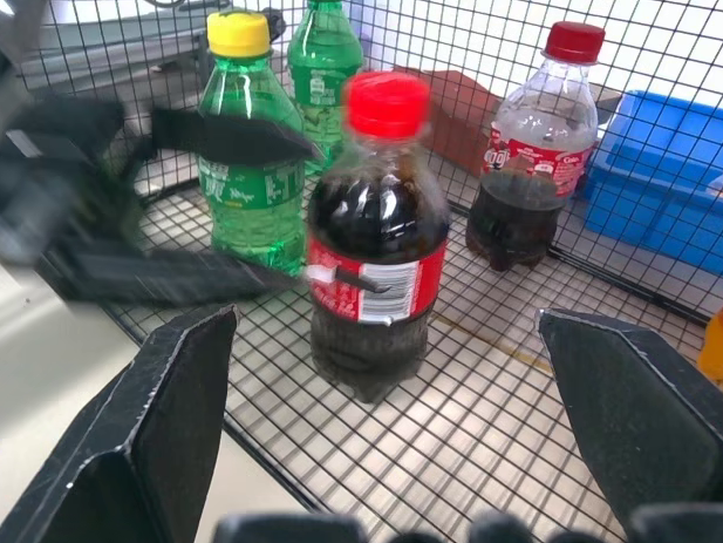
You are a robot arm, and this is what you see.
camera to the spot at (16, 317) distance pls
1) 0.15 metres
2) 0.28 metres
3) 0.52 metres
2) 0.28 metres
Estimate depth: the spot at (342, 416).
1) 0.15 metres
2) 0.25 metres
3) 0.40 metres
2) 0.25 metres
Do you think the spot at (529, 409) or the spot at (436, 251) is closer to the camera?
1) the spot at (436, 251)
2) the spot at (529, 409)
1) the spot at (436, 251)
